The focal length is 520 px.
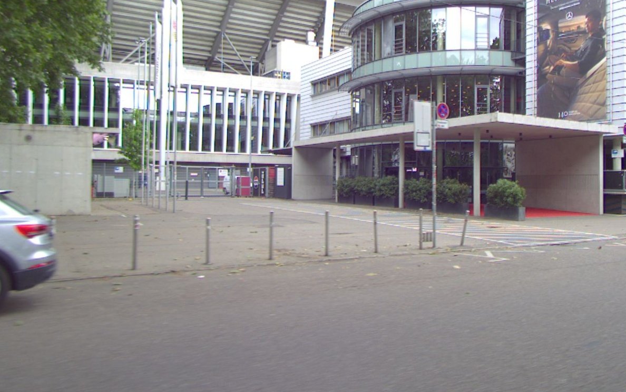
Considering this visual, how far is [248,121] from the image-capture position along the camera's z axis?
6546cm

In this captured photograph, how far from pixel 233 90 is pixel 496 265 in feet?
193

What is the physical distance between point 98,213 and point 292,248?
11.6 m

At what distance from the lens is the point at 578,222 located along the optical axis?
20428 millimetres

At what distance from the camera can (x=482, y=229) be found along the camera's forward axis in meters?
17.4

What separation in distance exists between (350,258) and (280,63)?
63425 mm

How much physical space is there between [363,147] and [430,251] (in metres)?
26.6

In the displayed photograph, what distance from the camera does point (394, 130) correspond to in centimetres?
2958

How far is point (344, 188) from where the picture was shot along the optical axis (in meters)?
35.3

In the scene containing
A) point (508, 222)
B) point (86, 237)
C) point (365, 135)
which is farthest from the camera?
point (365, 135)

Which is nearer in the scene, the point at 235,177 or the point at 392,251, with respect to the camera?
the point at 392,251

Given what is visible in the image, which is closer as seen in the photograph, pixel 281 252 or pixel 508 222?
pixel 281 252

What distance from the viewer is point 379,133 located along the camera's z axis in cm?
3174

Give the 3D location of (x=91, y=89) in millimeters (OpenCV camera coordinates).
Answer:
(-24892, -11472, 58345)

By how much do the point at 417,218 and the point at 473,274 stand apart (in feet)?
42.1

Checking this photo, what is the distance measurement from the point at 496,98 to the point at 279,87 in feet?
104

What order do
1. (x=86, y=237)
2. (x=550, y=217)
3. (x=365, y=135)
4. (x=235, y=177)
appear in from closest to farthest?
1. (x=86, y=237)
2. (x=550, y=217)
3. (x=365, y=135)
4. (x=235, y=177)

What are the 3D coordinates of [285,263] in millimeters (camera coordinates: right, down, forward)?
(-536, 1291, 10503)

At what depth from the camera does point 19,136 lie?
20.5m

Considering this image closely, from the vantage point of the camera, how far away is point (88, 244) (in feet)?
41.7

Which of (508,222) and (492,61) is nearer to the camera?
(508,222)

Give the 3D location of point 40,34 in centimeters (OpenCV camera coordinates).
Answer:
(-924, -527, 1758)

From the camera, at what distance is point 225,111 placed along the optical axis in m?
64.1
